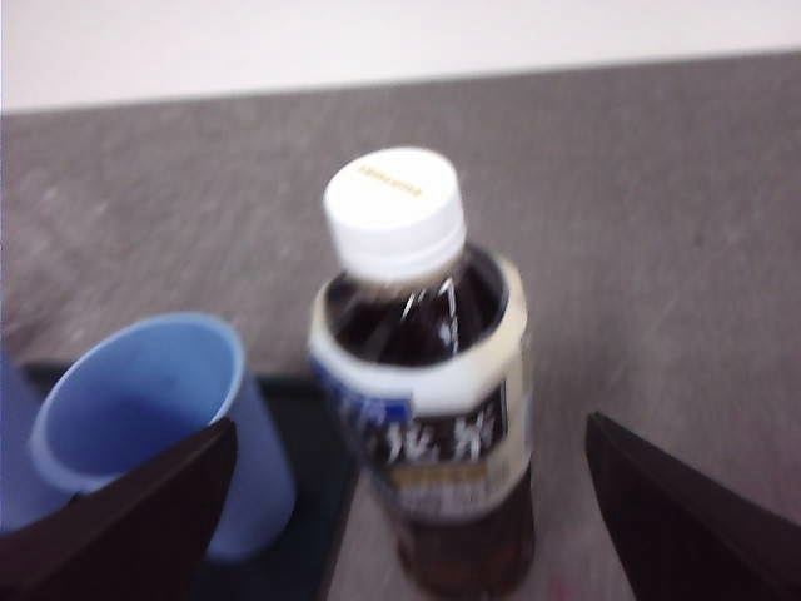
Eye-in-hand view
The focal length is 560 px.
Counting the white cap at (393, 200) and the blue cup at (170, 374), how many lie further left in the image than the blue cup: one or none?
none
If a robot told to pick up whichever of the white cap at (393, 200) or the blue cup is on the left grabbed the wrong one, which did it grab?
the white cap
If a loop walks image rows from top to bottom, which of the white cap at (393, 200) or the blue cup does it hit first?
the white cap
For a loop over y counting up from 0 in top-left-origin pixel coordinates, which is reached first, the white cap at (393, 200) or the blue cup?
the white cap
